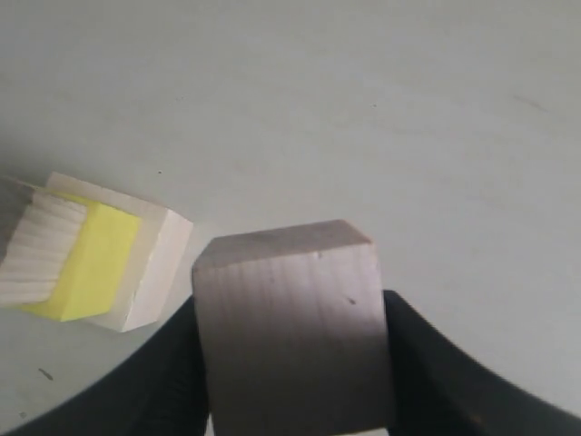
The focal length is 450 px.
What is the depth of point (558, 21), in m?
0.399
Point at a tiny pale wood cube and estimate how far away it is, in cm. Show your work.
Location: (289, 299)
Endpoints: (202, 345), (385, 321)
Apparent size = √((385 - 202)² + (345 - 321)²) = 185 px
Real size ≈ 3.9 cm
Depth = focal length · real size / apparent size = 450 · 3.9 / 185 = 9.5 cm
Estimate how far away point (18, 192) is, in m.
0.174
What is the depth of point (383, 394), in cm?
7.1
